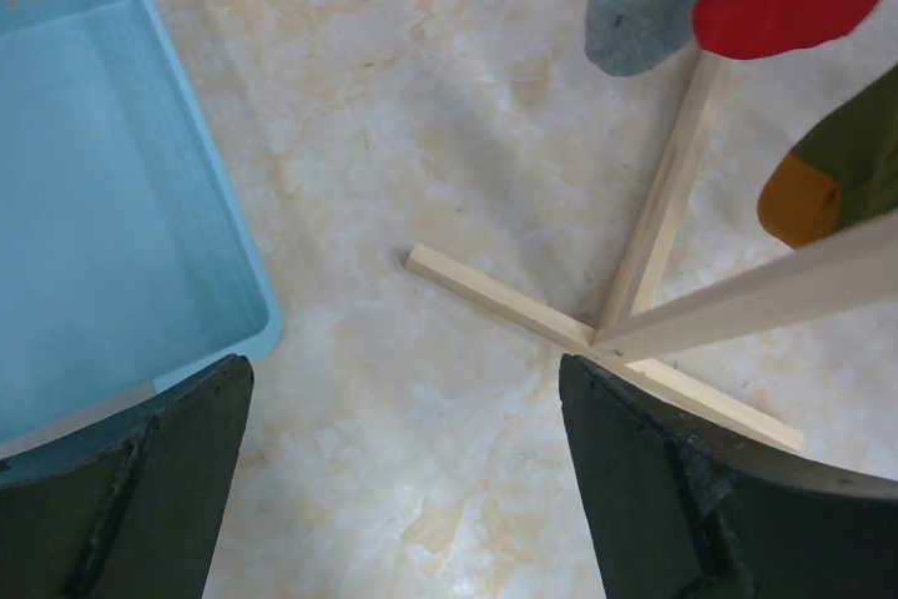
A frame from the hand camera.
If x were measured leftward from the right edge, which of the red sock at [748, 30] and the image centre would have the higher x, the centre or the object?
Answer:
the centre
Would at least one of these be false in the camera view: 'the grey sock at [637, 30] is left of the gripper', 'the gripper is right of the grey sock at [637, 30]'?
Answer:
yes
To turn away from the grey sock at [637, 30], should the wrist camera pan left or right?
Answer:
left
If this photo were mirrored left to right, would the red sock at [748, 30] end up on the right half?
Answer:
no
